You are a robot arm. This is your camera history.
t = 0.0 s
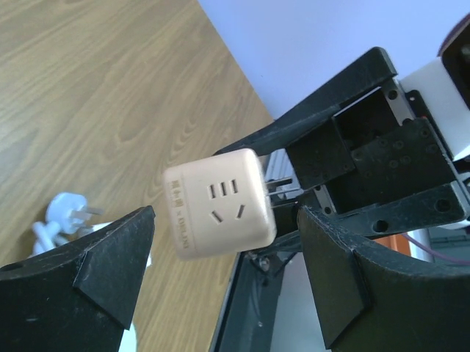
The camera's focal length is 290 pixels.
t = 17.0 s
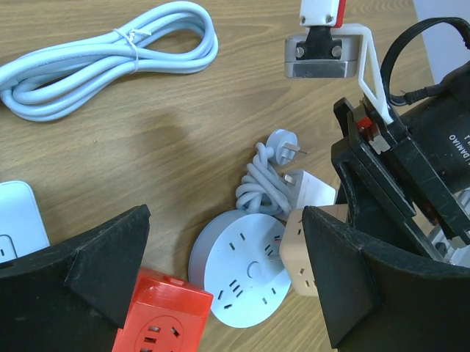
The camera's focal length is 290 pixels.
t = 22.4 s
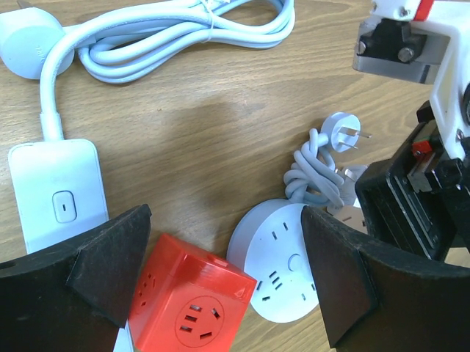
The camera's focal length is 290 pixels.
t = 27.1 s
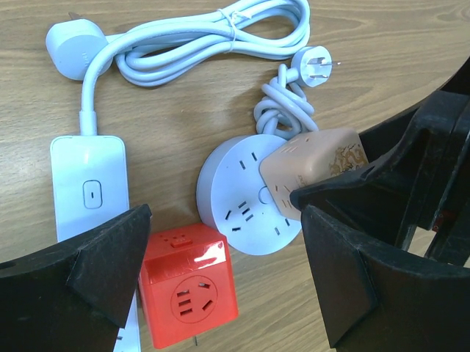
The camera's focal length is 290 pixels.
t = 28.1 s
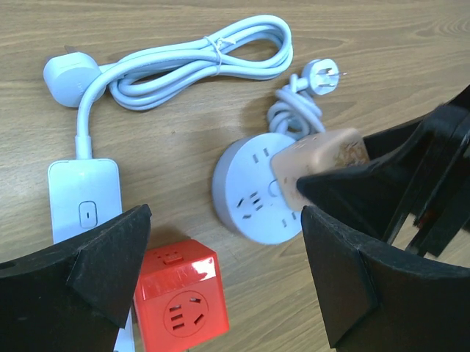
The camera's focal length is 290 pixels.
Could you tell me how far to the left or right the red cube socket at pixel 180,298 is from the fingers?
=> Left: 32 millimeters
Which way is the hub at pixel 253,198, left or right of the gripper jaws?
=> Right
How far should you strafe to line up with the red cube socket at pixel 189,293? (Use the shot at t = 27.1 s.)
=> Left: 24 millimeters
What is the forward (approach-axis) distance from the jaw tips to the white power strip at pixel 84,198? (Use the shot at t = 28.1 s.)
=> Approx. 31 millimeters
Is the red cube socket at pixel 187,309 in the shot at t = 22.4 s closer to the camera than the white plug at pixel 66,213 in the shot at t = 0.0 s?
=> Yes
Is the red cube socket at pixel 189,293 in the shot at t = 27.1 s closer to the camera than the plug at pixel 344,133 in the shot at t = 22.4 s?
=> Yes
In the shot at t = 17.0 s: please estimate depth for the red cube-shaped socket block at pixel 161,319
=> Approx. 175 millimeters
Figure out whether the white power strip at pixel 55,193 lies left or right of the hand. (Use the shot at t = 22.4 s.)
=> Left
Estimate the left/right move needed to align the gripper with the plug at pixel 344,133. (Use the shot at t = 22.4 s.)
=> Right: 104 millimeters
